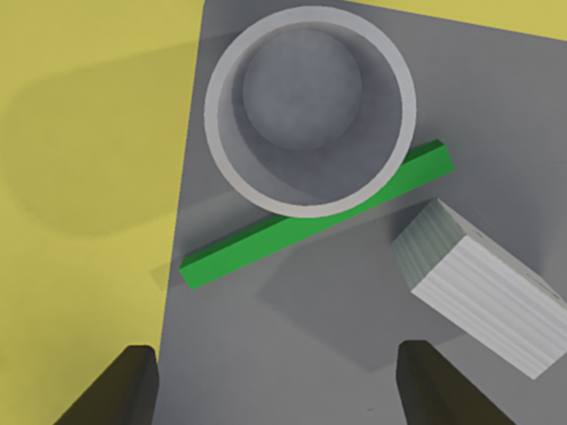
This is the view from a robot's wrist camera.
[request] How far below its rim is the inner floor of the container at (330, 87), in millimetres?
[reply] 55 millimeters
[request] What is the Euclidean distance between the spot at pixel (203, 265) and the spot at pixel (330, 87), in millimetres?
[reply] 89 millimeters
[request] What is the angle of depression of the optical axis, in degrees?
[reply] 70 deg
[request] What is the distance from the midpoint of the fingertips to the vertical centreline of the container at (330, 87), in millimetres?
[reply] 54 millimeters
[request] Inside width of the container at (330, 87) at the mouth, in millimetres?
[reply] 54 millimeters
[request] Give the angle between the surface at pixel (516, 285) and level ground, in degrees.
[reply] 0 deg
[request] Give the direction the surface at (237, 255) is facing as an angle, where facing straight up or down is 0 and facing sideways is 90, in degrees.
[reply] 0 deg
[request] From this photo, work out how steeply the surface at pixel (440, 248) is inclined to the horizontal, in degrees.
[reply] 90 deg
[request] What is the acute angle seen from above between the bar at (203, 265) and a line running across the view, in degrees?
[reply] 27 deg
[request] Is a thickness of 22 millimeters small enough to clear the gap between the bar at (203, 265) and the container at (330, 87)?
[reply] no
